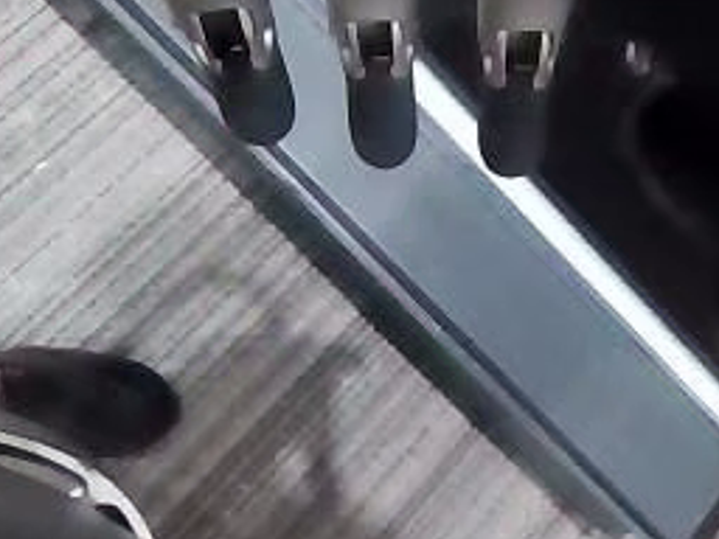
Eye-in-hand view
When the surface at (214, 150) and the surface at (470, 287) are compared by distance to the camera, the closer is the surface at (470, 287).
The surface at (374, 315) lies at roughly 608 millimetres from the camera.
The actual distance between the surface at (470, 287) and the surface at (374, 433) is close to 165 millimetres.
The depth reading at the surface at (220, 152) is 611 millimetres.
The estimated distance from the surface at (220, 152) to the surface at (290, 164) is 155 millimetres.
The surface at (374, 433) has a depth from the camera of 592 millimetres.
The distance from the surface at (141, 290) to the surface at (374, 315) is 155 millimetres.
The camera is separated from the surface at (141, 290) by 586 millimetres.
